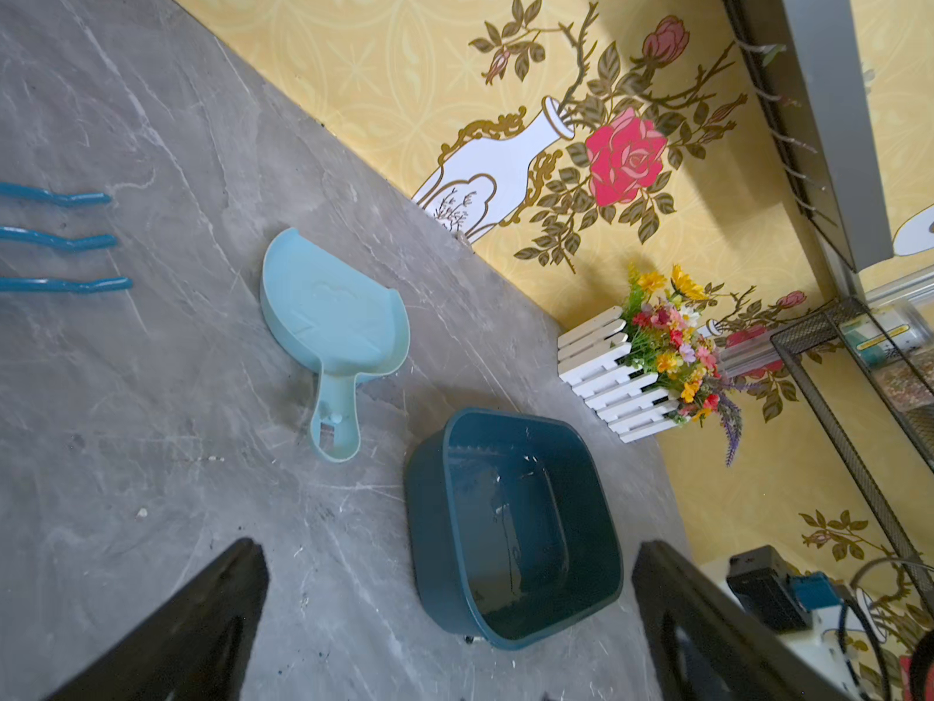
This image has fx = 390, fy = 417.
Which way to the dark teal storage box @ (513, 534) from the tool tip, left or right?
right
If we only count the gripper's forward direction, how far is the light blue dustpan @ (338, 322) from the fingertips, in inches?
about 10.6 inches
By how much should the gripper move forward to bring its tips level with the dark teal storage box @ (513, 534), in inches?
about 8.5 inches
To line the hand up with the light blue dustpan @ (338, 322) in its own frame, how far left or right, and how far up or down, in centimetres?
9.8 centimetres left and 6.2 centimetres down
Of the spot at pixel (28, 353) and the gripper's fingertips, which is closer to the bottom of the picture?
the gripper's fingertips
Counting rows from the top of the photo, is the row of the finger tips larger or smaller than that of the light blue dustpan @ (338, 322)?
larger
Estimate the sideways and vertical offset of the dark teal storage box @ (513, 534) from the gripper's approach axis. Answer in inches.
2.8 inches right and 10.4 inches down
